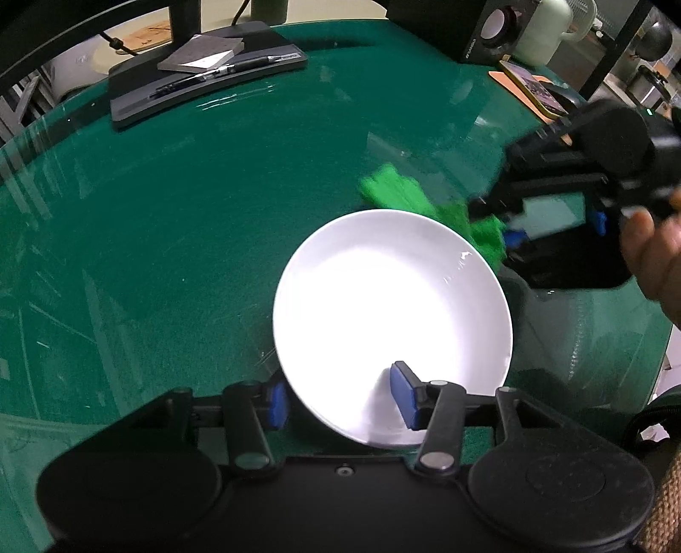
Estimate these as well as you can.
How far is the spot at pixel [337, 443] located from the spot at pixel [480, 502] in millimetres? around 123 millimeters
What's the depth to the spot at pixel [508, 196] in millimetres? around 140 millimeters
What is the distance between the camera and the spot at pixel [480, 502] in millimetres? around 46 millimeters
